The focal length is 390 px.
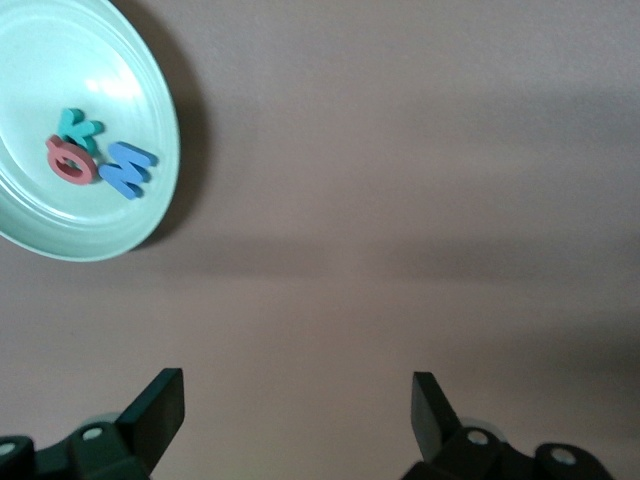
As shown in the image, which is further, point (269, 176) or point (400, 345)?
point (400, 345)

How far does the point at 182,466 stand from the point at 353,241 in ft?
1.052

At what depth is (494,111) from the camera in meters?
0.250

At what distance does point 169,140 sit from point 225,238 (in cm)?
8.4

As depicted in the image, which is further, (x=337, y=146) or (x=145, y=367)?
(x=145, y=367)

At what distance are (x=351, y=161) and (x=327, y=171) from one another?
1.9cm

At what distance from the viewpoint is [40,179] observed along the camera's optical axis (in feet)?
0.992

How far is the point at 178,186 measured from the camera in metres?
0.294

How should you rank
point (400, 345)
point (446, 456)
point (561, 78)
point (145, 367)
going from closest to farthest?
point (446, 456)
point (561, 78)
point (400, 345)
point (145, 367)

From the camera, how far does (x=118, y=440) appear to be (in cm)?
10.1

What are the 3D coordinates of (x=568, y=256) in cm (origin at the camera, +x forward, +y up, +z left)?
(28.0, -0.9, -17.9)

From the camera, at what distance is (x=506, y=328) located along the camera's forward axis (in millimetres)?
307

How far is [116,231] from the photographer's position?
0.301 meters

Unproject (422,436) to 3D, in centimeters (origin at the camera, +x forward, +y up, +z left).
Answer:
(13.4, -6.7, -3.5)

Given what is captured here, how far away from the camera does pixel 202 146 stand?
280mm

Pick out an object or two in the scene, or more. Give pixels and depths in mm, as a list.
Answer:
- blue letter [127,168]: 282 mm
- red letter [70,160]: 281 mm
- teal letter [78,127]: 274 mm

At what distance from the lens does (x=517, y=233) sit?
0.278 metres

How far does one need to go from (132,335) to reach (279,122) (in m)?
0.239
